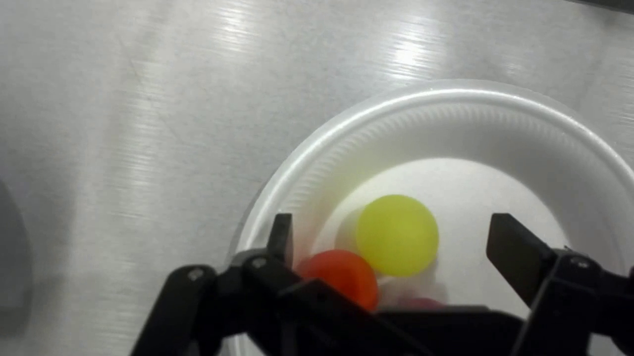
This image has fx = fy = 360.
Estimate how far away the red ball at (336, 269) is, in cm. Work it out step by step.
Actual span ~ 3.4 cm
Edge pixels: (310, 256), (378, 291)
Apparent span = sqrt((378 - 310)**2 + (291 - 256)**2) = 76 px
Depth = focal length * actual span / apparent span = 360 * 3.4 / 76 = 16.1 cm
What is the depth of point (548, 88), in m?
0.205
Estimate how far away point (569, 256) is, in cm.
11.7
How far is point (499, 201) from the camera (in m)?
0.200
